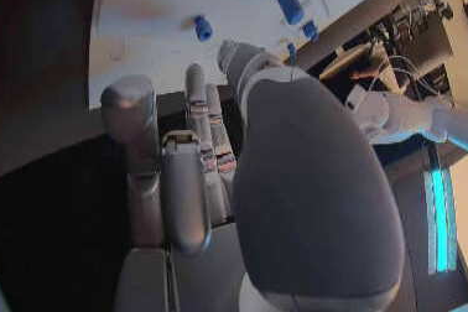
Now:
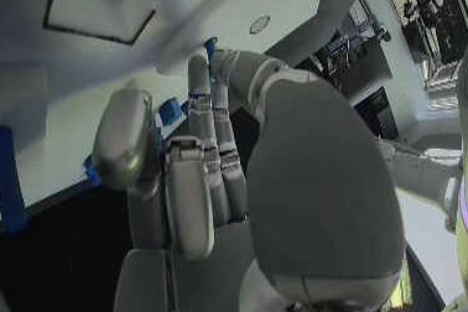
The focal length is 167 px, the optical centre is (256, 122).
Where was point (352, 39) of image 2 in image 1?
[414, 11]
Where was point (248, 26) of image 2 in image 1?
out of view
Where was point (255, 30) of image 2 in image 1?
out of view
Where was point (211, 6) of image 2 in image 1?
out of view
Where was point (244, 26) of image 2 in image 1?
out of view
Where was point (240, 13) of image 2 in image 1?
out of view
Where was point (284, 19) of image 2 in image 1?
out of view
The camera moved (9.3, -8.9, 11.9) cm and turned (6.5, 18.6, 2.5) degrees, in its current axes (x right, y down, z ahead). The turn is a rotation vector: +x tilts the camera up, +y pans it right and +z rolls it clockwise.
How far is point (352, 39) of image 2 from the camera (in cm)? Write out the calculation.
Same point in image 1: (414, 11)
Lens distortion: too large to triangulate
Estimated depth ≈ 120.5 cm
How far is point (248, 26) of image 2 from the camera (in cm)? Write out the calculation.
Same point in image 1: out of view, so can't triangulate
Estimated depth ≈ 14.3 cm
